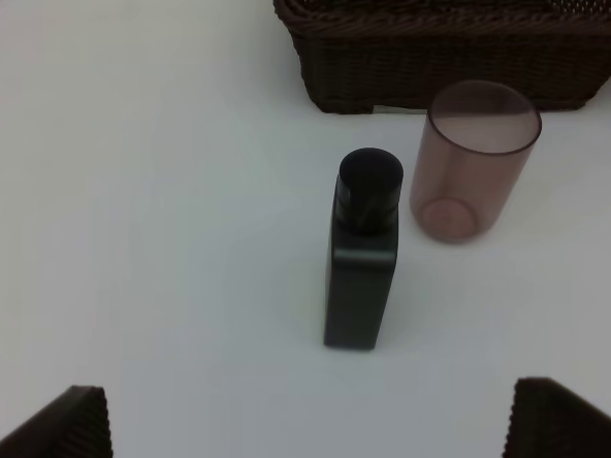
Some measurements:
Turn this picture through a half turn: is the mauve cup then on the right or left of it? left
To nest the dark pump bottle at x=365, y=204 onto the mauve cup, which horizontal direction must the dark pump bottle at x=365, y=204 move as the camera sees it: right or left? right
